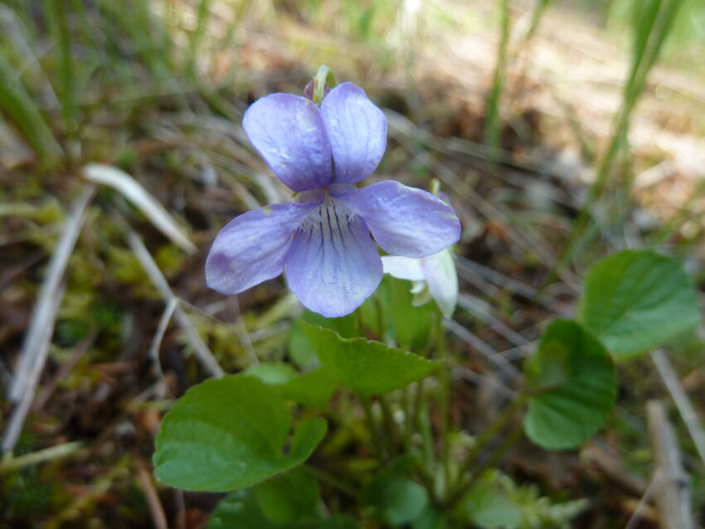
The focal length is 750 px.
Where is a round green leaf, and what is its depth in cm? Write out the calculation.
Location: (230, 436)
Endpoints: (157, 449), (324, 419)
Size in the image = √((324 − 157)² + (449 − 419)²) = 170 px
Real size ≈ 1.6 cm
Depth = focal length × real size / size in the image = 750 × 1.6 / 170 = 7.1 cm
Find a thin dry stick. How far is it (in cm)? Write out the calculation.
Location: (49, 298)
Endpoints: (16, 400), (87, 186)
Size in the image = √((87 − 16)² + (400 − 186)²) = 225 px
Real size ≈ 3.1 cm
Depth = focal length × real size / size in the image = 750 × 3.1 / 225 = 10.3 cm
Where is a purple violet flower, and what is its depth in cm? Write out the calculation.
Location: (325, 205)
Endpoints: (298, 297), (362, 90)
Size in the image = √((362 − 298)² + (297 − 90)²) = 217 px
Real size ≈ 1.9 cm
Depth = focal length × real size / size in the image = 750 × 1.9 / 217 = 6.6 cm
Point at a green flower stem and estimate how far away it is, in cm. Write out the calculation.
Location: (444, 400)
Endpoints: (439, 311), (445, 492)
Size in the image = √((445 − 439)² + (492 − 311)²) = 181 px
Real size ≈ 2.1 cm
Depth = focal length × real size / size in the image = 750 × 2.1 / 181 = 8.7 cm
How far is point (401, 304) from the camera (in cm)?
7.8
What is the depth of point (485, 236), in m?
0.135
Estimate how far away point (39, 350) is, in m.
0.099
